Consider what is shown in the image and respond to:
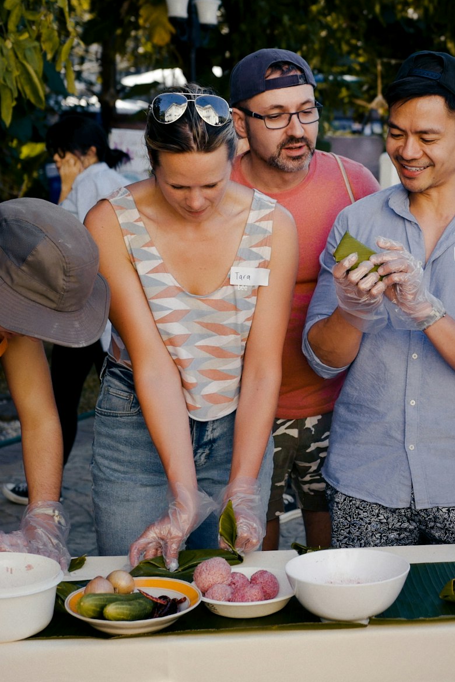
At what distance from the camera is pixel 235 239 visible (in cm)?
212

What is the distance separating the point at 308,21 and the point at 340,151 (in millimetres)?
1271

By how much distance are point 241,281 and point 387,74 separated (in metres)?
7.27

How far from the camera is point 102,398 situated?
2269 millimetres

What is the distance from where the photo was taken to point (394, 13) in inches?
322

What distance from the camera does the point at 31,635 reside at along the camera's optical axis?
1617 millimetres

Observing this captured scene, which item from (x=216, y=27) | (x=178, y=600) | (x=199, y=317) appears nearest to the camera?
(x=178, y=600)

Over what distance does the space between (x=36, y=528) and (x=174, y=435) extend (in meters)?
0.36

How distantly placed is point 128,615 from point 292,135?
1.35 metres

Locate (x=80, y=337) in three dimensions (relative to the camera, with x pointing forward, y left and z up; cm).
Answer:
(180, 29, 1)

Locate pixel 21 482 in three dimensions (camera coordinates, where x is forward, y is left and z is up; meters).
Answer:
(4.74, 1.05, -0.72)

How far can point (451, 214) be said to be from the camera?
2.17 m

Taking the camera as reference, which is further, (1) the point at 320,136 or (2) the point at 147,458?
(1) the point at 320,136

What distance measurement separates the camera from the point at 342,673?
1.59 m

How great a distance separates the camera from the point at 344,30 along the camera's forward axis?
27.8 feet

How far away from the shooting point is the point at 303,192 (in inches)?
101

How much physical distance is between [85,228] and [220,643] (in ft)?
2.73

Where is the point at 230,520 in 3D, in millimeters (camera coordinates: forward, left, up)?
(1929, -7, -374)

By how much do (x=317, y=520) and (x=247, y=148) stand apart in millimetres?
1145

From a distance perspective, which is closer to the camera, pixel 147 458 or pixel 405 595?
pixel 405 595

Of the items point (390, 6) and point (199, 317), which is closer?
point (199, 317)

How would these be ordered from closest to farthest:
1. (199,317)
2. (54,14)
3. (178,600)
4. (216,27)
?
(178,600) → (199,317) → (54,14) → (216,27)

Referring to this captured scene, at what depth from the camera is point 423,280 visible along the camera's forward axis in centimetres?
204
